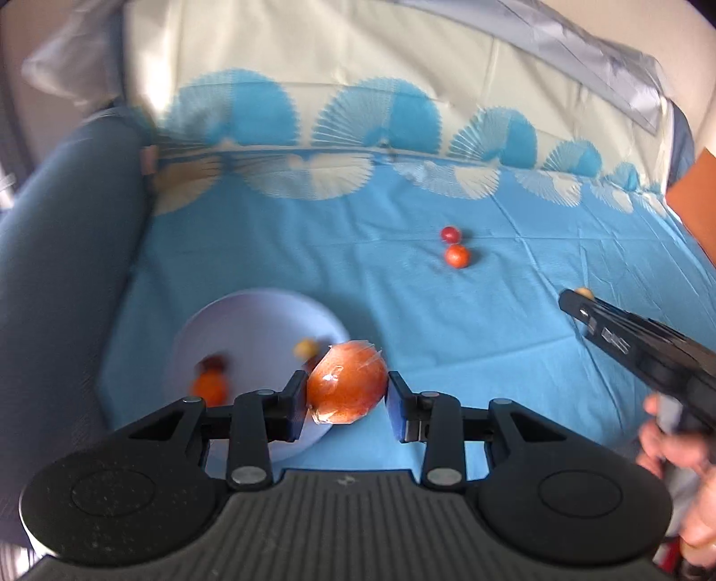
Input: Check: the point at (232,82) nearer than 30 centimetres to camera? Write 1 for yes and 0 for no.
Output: 0
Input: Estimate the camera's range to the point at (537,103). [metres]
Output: 0.607 metres
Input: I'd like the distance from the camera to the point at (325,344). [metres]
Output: 0.370 metres
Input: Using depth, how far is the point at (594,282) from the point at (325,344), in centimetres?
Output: 51.8 centimetres
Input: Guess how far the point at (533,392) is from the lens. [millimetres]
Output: 365 millimetres
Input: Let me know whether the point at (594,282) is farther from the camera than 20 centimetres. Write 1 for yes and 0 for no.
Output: 1
